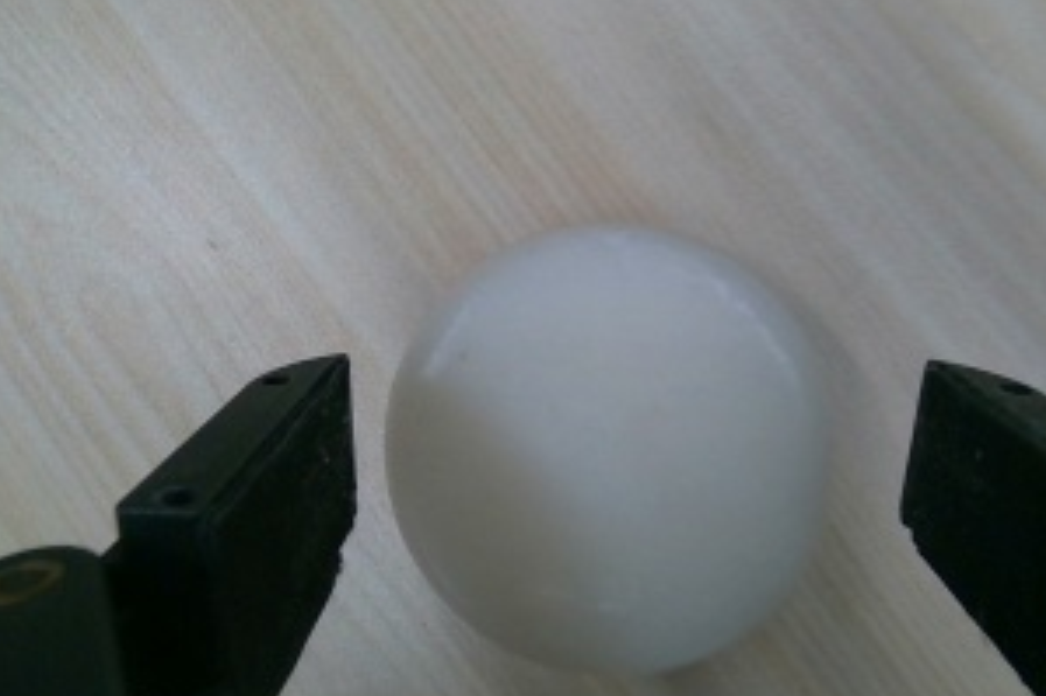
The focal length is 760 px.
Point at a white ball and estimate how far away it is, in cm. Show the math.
Position in the image: (603, 421)
Endpoints: (605, 229), (605, 669)
Size in pixels = 669 - 229 = 440 px
Actual size ≈ 6.3 cm
Distance = focal length * actual size / size in pixels = 760 * 6.3 / 440 = 10.9 cm
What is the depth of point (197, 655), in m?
0.065
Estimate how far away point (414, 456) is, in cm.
10.7
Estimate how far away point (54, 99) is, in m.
0.142
